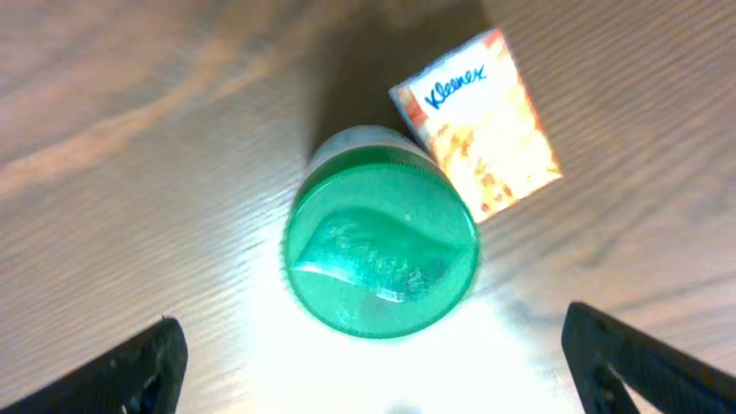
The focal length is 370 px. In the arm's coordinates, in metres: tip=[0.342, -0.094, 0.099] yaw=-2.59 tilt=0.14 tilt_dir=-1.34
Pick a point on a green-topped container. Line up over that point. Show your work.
Green-topped container: at (382, 243)
Going straight down, the gripper lands at: (360, 290)
Gap right in the picture ≈ 0.007 m
Gap up in the picture ≈ 0.016 m
Picture right, in the arm's axes = (cos(yaw), sin(yaw)) = (cos(-2.59), sin(-2.59)) = (-0.852, -0.524)
Picture up, in the arm's axes = (-sin(yaw), cos(yaw)) = (0.524, -0.852)
Move = gap right * picture right + gap up * picture up = 0.007 * (-0.852, -0.524) + 0.016 * (0.524, -0.852) = (0.002, -0.017) m
Target = tip + move = (0.342, -0.094) + (0.002, -0.017) = (0.344, -0.111) m
Distance to move = sqrt(0.002^2 + (-0.017)^2) = 0.017 m
Lined up before the move (within 0.02 m)? 0.017 < 0.02, so yes
